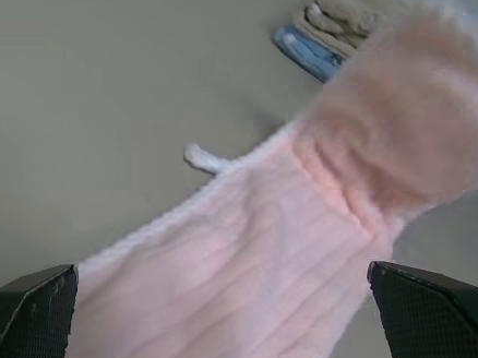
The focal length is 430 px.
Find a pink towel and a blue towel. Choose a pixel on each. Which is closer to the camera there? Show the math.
Pink towel: at (211, 315), depth ≈ 22.8 cm
Blue towel: at (315, 59), depth ≈ 47.0 cm
Compare the depths: 22.8 < 47.0
Answer: pink towel
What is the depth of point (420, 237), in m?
0.346
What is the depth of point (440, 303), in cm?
7.7
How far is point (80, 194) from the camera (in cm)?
25.1
